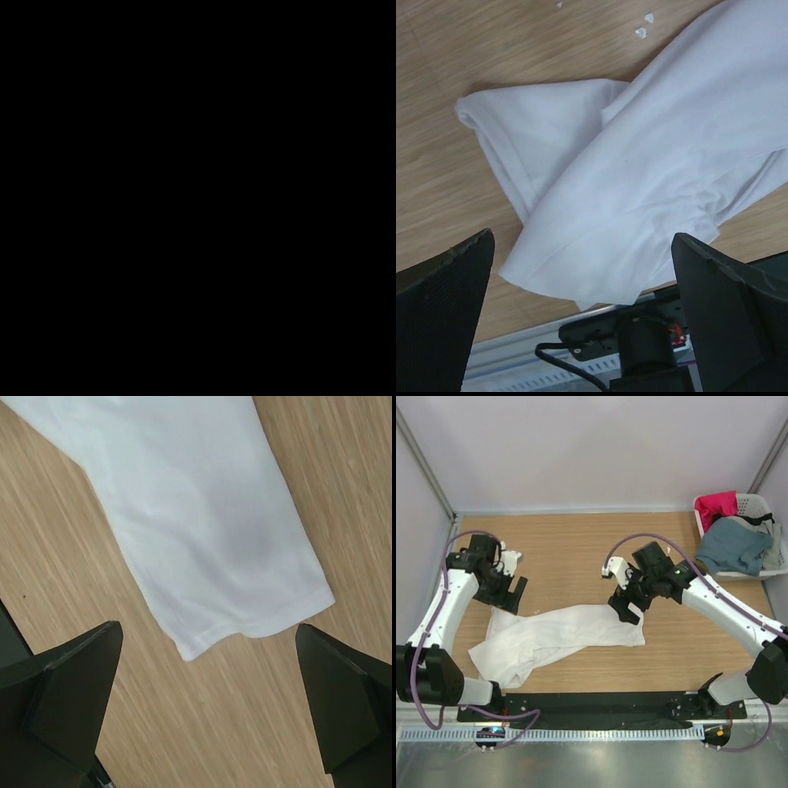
- the shirt at [203, 502] offset from the fingertips along pointing direction: 137 mm
- lateral move to align with the shirt at [203, 502]: 5 mm left
